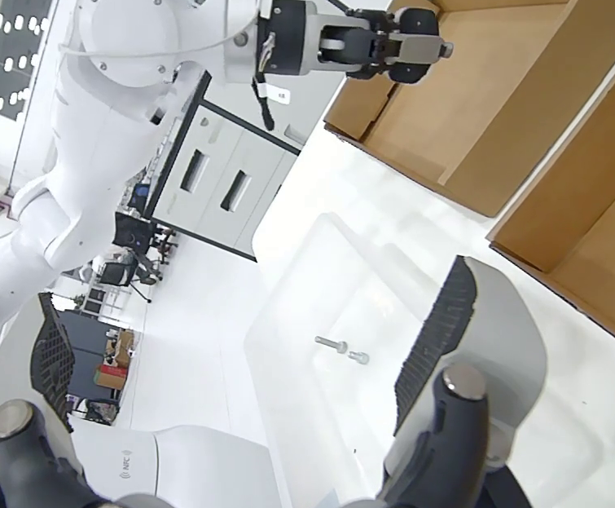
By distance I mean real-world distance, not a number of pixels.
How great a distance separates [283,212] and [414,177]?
435 millimetres

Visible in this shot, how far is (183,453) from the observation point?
467 mm

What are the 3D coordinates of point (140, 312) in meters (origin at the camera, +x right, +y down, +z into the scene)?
(-2.280, 0.793, 4.955)

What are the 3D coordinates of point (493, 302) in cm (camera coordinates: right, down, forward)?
(4.0, 1.1, 8.9)

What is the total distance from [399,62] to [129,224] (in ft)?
12.998

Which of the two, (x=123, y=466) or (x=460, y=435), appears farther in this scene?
(x=123, y=466)

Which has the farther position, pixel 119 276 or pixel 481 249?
pixel 119 276

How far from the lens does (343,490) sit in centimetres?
38.5

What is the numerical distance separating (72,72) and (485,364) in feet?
1.179

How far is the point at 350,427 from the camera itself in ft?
1.362

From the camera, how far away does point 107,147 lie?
34.7 cm

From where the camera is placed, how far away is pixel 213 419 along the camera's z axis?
2392 mm

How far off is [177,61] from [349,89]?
1.127ft

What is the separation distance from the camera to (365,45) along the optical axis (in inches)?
12.21

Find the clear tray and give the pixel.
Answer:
(287,280)

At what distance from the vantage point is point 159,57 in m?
0.289

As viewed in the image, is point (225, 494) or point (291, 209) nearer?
point (225, 494)

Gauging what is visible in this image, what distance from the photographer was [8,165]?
5.273 meters
